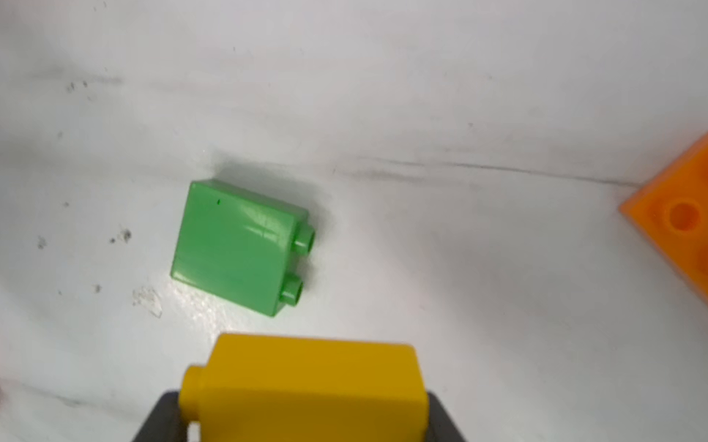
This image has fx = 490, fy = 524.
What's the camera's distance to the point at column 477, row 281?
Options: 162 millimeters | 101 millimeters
162 millimeters
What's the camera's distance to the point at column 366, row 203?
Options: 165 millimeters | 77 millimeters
165 millimeters
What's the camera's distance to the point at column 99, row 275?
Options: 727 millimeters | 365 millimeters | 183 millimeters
183 millimeters
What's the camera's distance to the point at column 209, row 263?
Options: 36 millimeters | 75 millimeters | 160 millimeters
160 millimeters
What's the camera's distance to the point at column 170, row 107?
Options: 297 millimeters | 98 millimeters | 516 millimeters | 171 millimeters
171 millimeters
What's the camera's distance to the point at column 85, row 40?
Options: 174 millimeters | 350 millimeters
174 millimeters
